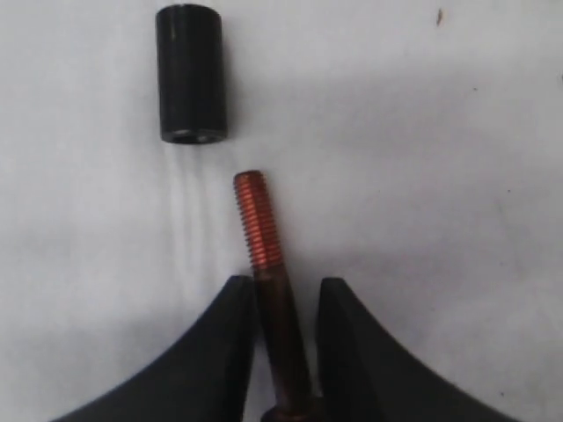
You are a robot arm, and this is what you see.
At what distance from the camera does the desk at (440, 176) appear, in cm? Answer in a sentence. From where the picture was taken, the desk at (440, 176) is about 12.5 cm away.
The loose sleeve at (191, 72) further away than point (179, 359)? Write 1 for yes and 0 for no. 1
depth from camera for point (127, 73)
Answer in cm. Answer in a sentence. Looking through the camera, point (127, 73) is about 12.4 cm away.
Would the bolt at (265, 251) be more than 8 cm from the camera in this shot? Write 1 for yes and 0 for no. 1
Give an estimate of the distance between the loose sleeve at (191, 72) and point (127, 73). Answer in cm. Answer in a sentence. The distance separating the loose sleeve at (191, 72) and point (127, 73) is roughly 2.5 cm.
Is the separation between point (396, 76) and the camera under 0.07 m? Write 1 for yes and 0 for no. 0
